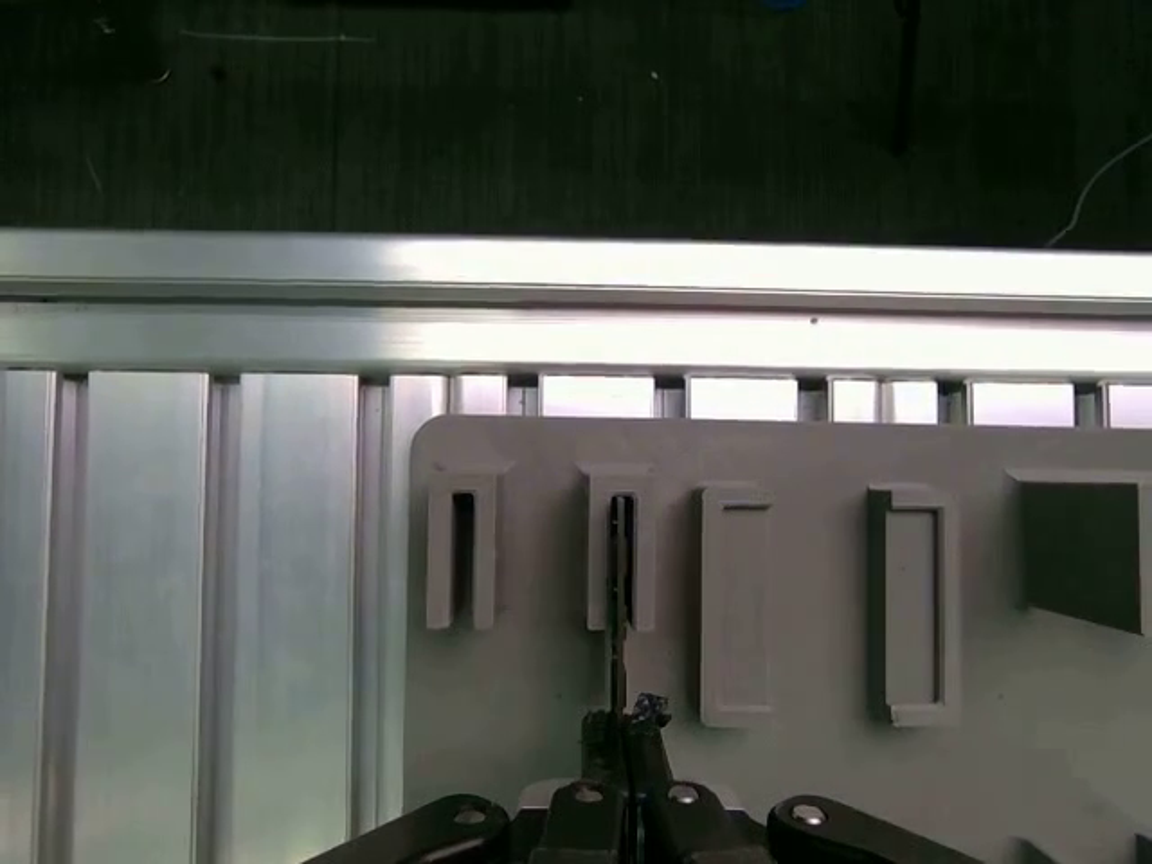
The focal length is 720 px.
**Question:** If x were measured rightward from the left edge, which of the grey holder block at [913, 531] and the image centre would have the higher x, the centre or the object?
**Answer:** the object

**Question:** In a selfie-style mirrored version of this photo, is the grey fixture plate at [1037, 756] on the right side?
**Answer:** no

**Question:** Suppose someone pokes the grey holder block at [913, 531] so it slides left in the picture; does it go toward the centre or away from the centre of the frame?
**Answer:** toward the centre

